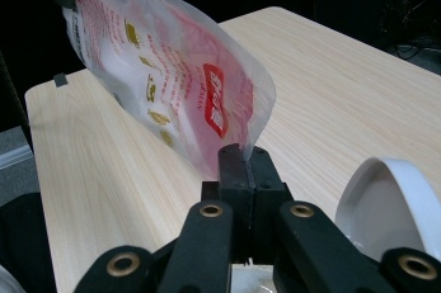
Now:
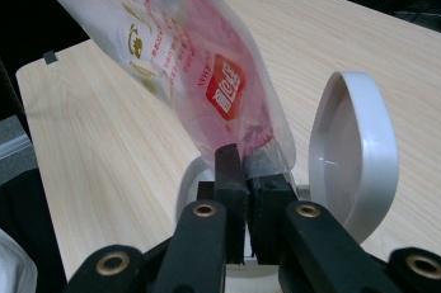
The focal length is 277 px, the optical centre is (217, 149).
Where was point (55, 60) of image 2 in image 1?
[65, 83]
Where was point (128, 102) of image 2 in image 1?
[138, 133]
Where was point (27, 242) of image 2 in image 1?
[21, 275]
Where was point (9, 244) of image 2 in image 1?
[2, 275]
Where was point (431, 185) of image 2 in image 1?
out of view
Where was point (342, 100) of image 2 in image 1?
[379, 182]
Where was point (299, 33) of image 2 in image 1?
[311, 71]
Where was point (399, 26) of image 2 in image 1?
[411, 70]
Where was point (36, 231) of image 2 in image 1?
[32, 263]
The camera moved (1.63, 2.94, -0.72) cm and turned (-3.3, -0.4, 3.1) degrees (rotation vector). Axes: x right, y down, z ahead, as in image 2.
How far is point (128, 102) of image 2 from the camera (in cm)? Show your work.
Match in image 1: (138, 133)
Lens distortion: small
With the camera's turn undone = (138, 133) rotated by (3.3, 0.4, -3.1) degrees = (139, 121)
Parallax in y = 121 - 102 = 19 px
Pixels from centre = 121 - 149 = -28 px
Depth = (focal length * move down - pixels from centre * move ahead) / parallax = (277 * 2.94 - (-28) * (-0.72)) / 19 = (814.38 - 20.16) / 19 = 794.22 / 19 = 41.8 cm
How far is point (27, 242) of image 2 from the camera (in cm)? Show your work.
Match in image 1: (21, 275)
Lens distortion: small
With the camera's turn undone = (21, 275) rotated by (3.3, 0.4, -3.1) degrees = (35, 266)
Parallax in y = 266 - 242 = 24 px
Pixels from centre = 266 - 149 = 117 px
Depth = (focal length * move down - pixels from centre * move ahead) / parallax = (277 * 2.94 - 117 * (-0.72)) / 24 = (814.38 - (-84.24)) / 24 = 898.62 / 24 = 37.4 cm
